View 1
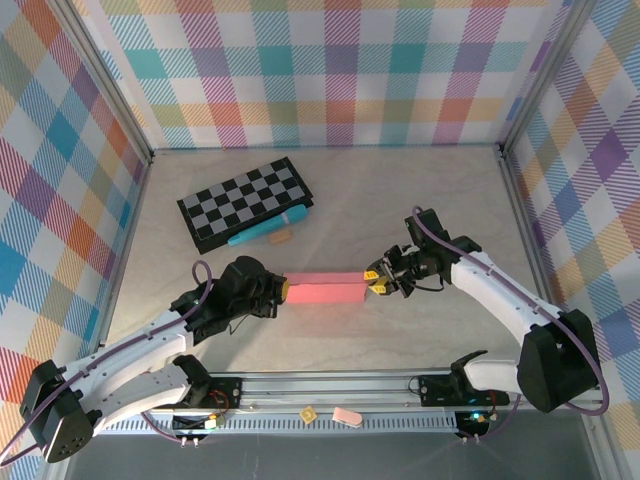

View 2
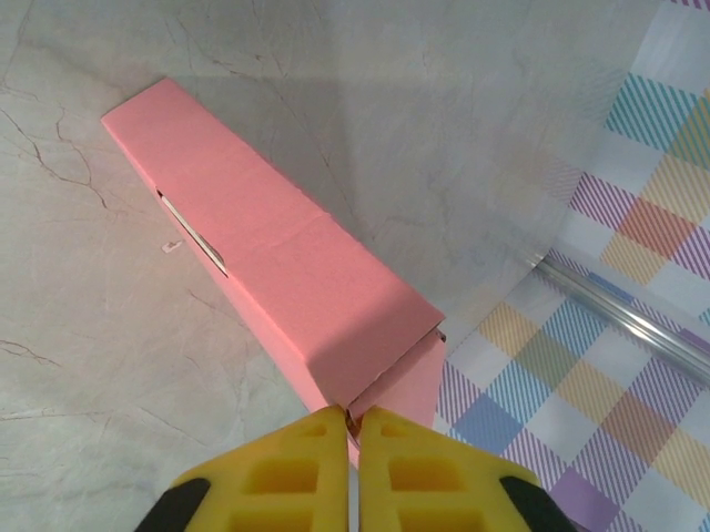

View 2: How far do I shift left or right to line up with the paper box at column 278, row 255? 1.7 cm to the left
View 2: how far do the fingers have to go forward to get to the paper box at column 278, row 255 ~2.5 cm
